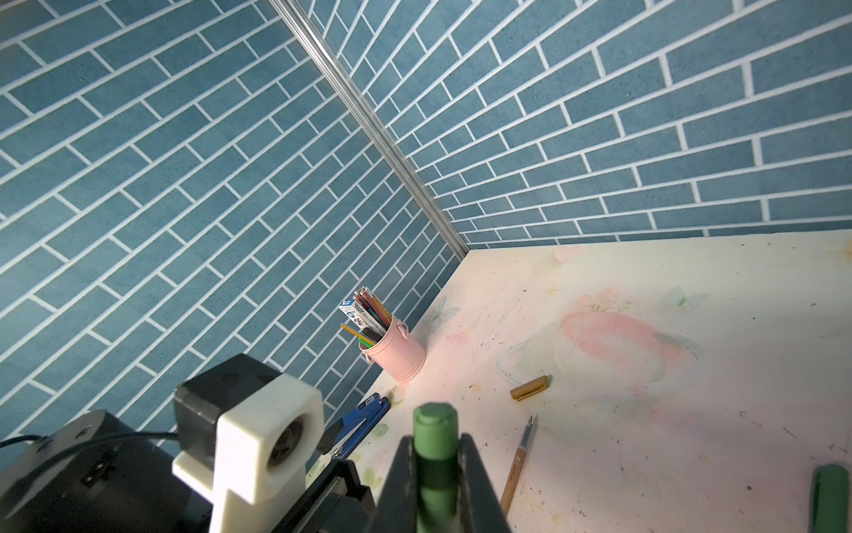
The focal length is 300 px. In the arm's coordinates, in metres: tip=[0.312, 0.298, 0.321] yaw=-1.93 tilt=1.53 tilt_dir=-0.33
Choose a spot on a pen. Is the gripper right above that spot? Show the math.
Pen: at (528, 430)
Spot straight below the gripper: below the picture
Offset right in the picture ≈ -0.057 m
Offset up in the picture ≈ 0.201 m
Picture right, in the arm's axes = (cos(yaw), sin(yaw)) = (cos(-1.93), sin(-1.93)) = (-0.352, -0.936)
Picture up, in the arm's axes = (-sin(yaw), cos(yaw)) = (0.936, -0.352)
Move = offset right × picture right + offset up × picture up = -0.057 × (-0.352, -0.936) + 0.201 × (0.936, -0.352) = (0.208, -0.017) m
New position = tip + move = (0.312, 0.298) + (0.208, -0.017) = (0.520, 0.281) m
Distance to move = √(0.208² + (-0.017)²) = 0.209 m
Lined up (within 0.02 m)? 0.209 ≥ 0.02, so no
